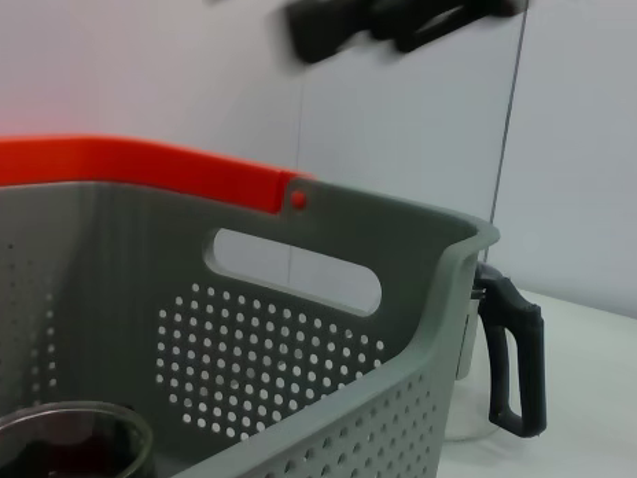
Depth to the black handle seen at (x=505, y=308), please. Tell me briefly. The depth of the black handle seen at (x=505, y=308) is 55.2 cm.
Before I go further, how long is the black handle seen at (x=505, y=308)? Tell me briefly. In real life, the black handle seen at (x=505, y=308) is about 11.0 cm long.
